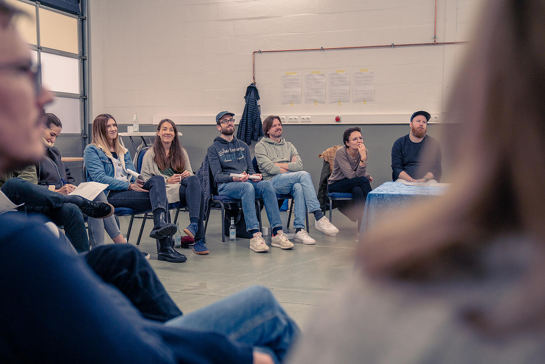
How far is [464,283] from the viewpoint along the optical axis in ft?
0.92

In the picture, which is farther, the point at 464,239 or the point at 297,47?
the point at 297,47

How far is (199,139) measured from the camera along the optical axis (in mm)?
6258

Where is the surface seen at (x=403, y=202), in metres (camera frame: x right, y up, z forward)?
(0.52, -0.08, 1.72)

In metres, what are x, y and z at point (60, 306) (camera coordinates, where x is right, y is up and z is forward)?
(-0.26, -0.15, 0.54)

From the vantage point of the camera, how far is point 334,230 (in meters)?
4.21

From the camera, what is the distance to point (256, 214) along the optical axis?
392cm

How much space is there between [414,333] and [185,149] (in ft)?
20.5

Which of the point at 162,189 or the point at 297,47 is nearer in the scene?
the point at 162,189

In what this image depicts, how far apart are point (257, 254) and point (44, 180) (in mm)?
1755

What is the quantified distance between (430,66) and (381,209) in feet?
14.1

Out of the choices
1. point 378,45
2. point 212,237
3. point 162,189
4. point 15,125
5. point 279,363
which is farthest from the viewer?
point 378,45

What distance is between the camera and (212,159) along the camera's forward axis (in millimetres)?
4109

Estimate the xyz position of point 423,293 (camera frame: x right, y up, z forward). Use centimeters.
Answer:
(10, -7, 28)

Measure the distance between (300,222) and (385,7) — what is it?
10.8ft

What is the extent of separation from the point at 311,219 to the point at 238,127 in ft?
5.96

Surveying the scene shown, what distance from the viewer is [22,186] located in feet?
8.44

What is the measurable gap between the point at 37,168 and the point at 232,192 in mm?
1603

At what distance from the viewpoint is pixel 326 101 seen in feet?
19.1

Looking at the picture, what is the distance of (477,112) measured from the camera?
0.94 feet

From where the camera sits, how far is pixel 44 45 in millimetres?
5777

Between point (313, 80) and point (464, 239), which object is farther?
point (313, 80)

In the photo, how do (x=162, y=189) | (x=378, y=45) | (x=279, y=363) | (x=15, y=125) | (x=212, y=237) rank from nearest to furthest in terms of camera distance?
(x=15, y=125) → (x=279, y=363) → (x=162, y=189) → (x=212, y=237) → (x=378, y=45)
